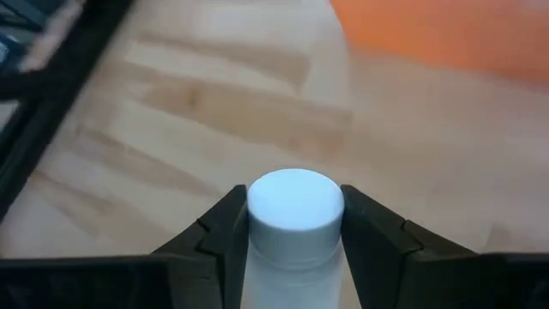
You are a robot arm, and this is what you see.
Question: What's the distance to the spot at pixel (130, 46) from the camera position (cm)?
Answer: 33.5 centimetres

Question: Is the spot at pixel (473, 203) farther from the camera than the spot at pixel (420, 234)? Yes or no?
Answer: yes

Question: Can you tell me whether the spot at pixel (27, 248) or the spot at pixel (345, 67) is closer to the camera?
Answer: the spot at pixel (345, 67)

